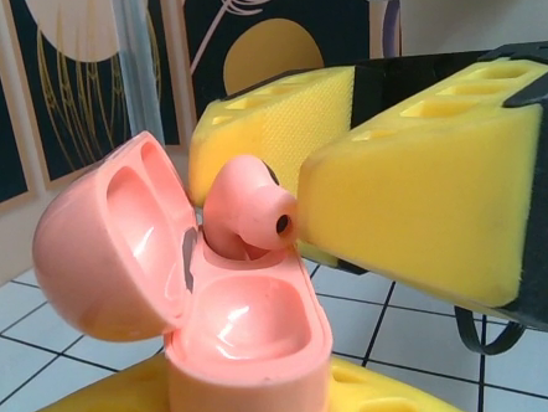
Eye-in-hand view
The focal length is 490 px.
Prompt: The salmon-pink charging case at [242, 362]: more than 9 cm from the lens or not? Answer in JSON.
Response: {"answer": false}

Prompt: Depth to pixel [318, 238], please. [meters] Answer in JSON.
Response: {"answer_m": 0.082}

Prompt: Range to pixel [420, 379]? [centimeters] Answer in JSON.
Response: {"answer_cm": 45.0}

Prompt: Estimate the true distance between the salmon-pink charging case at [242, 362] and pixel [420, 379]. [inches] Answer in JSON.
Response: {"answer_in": 17.0}

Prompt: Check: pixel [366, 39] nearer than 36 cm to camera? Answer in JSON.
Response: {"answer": false}

